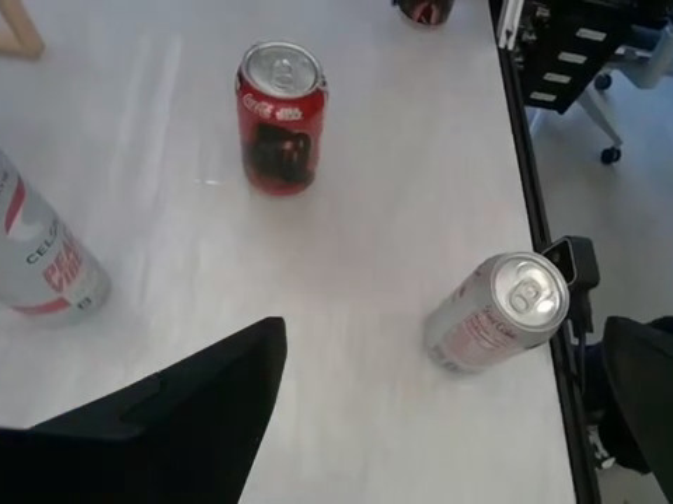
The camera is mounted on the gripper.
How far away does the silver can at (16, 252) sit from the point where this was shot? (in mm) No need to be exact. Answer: 231 mm
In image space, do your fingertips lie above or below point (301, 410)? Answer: above
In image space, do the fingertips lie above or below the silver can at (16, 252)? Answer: below
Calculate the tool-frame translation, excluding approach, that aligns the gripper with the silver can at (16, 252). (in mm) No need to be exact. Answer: left 207 mm / down 21 mm
